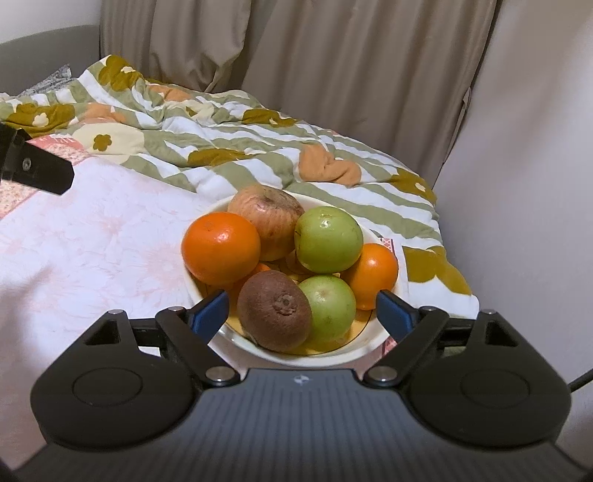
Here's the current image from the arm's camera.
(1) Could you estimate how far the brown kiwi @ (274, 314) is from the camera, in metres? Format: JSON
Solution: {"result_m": 0.152}
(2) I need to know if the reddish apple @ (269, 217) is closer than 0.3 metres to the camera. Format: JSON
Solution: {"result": true}
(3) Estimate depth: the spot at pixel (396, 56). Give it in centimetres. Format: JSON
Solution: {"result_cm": 103.4}
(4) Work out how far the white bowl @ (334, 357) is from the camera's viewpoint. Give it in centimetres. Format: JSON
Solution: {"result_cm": 17.2}
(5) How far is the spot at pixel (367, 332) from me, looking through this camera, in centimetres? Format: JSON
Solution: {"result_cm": 21.5}
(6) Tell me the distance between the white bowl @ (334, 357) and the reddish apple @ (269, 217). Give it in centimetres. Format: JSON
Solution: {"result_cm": 11.7}
